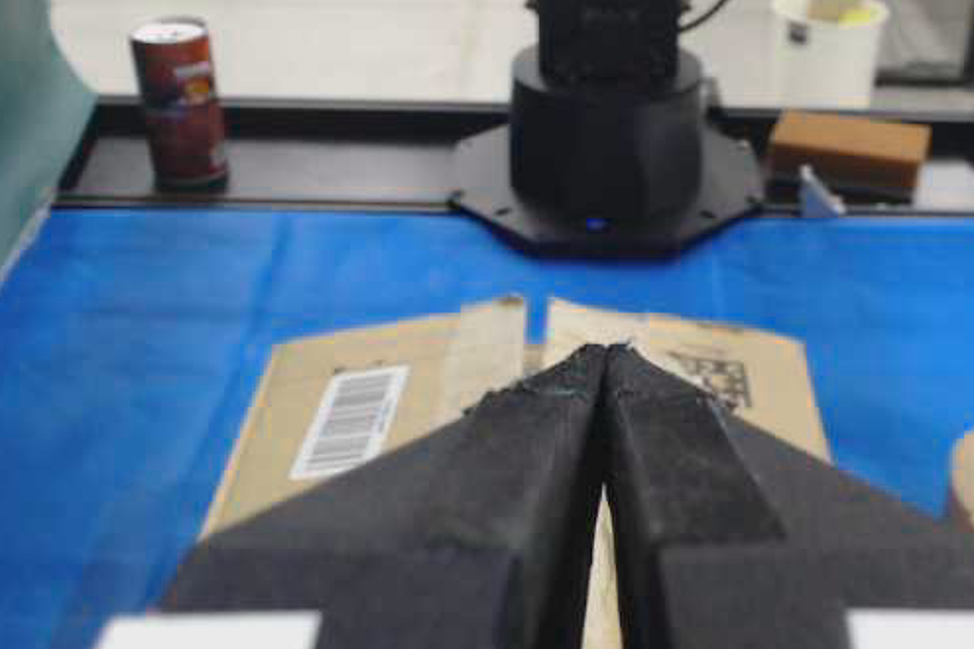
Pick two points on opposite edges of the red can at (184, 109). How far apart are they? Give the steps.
Physical size ≈ 4.9 cm
Edge pixels: (144, 116), (219, 103)
Size in the image = √((219 - 144)² + (116 - 103)²) = 76 px
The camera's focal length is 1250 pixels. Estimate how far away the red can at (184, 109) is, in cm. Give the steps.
Distance = focal length × physical size / size in the image = 1250 × 4.9 / 76 = 80.6 cm
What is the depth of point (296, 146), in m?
0.897
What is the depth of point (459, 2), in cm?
307.7
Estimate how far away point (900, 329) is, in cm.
70.4
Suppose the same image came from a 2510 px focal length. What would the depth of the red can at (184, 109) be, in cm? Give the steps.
Distance = focal length × physical size / size in the image = 2510 × 4.9 / 76 = 161.8 cm
